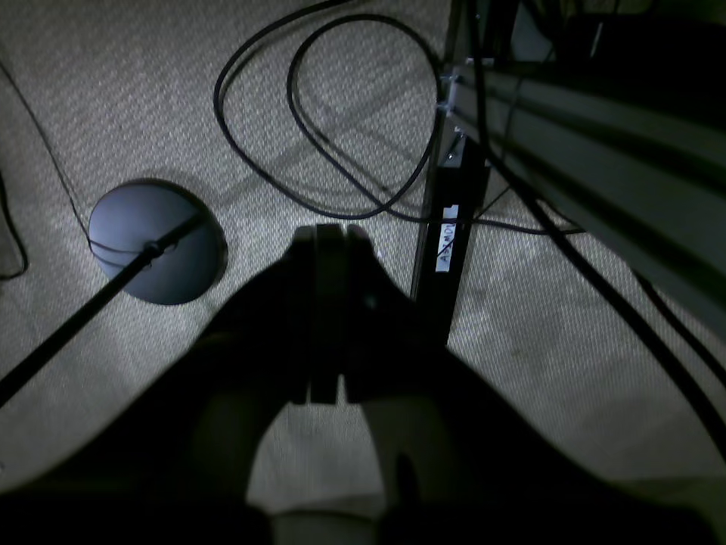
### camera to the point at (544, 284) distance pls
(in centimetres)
80.7 centimetres

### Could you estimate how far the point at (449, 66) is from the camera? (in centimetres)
62.1 centimetres

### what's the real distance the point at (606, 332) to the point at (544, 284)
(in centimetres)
18.1 centimetres

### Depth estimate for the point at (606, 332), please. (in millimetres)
857 millimetres

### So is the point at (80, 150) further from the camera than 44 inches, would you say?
nope

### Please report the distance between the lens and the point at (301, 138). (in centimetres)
69.5 centimetres

